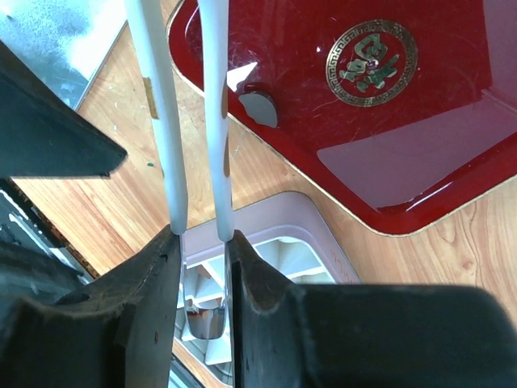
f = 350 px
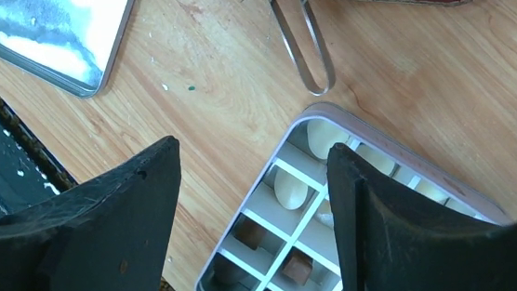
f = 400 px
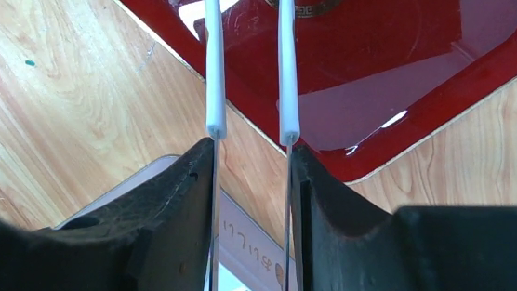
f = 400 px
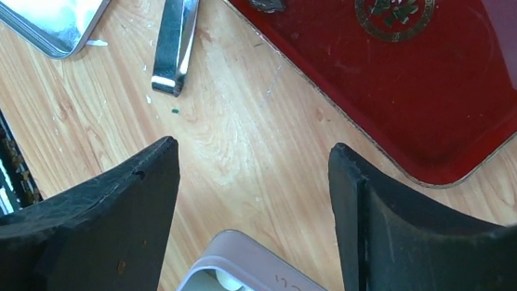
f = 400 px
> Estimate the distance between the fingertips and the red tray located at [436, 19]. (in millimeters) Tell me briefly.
approx 199 millimetres
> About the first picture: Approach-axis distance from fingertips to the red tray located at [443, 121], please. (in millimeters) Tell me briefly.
Close to 107 millimetres.
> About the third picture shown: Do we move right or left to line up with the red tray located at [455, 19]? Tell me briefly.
My answer: right.
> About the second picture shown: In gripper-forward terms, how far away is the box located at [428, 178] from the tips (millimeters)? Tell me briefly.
Estimated 45 millimetres.
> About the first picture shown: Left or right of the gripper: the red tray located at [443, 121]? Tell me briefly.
Easy: right.
